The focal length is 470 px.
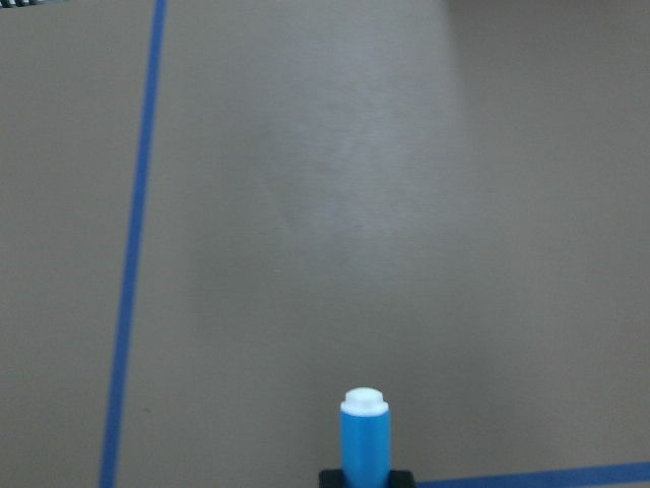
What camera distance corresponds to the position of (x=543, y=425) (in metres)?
0.267

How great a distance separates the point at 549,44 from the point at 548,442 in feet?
0.902

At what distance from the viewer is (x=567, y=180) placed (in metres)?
0.312

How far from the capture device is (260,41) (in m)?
0.362

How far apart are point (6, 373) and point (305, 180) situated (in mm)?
228

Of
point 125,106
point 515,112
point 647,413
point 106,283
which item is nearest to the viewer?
point 647,413

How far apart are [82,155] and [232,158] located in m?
0.111

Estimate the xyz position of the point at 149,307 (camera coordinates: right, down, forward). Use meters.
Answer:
(-0.113, 0.042, 0.303)

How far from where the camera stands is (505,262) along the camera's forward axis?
297 millimetres

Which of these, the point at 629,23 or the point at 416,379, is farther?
the point at 629,23

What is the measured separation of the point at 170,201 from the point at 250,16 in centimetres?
16.4

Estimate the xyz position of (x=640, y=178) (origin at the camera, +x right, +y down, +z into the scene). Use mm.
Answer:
(209, -42, 309)

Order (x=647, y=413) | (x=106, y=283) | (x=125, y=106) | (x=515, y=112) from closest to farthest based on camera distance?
(x=647, y=413), (x=106, y=283), (x=515, y=112), (x=125, y=106)

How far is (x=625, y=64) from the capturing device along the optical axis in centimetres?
33.7

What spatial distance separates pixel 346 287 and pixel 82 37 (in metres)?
0.293

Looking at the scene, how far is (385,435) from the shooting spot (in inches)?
6.01

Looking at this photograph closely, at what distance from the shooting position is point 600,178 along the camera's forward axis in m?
0.311

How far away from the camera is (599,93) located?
33.1cm

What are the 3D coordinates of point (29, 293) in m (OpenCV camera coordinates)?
(-0.196, 0.034, 0.311)

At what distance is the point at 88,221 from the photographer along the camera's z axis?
1.064 feet

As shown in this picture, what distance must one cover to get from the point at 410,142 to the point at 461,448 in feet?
0.648

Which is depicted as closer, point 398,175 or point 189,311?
point 189,311

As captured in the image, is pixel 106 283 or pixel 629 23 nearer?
pixel 106 283
